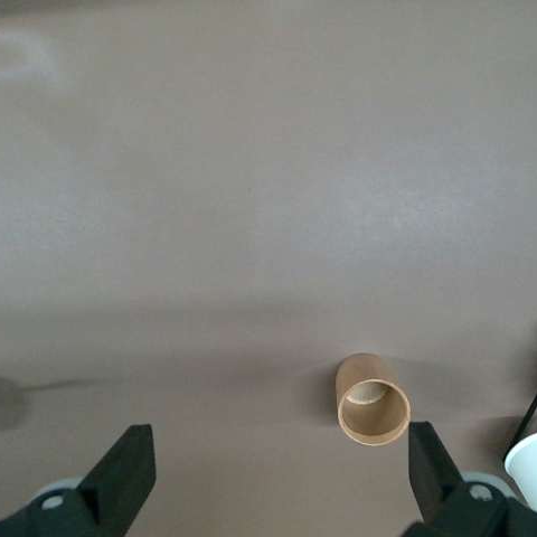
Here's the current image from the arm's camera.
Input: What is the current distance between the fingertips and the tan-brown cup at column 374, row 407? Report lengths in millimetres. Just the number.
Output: 444
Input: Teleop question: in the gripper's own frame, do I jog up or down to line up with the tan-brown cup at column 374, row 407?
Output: down
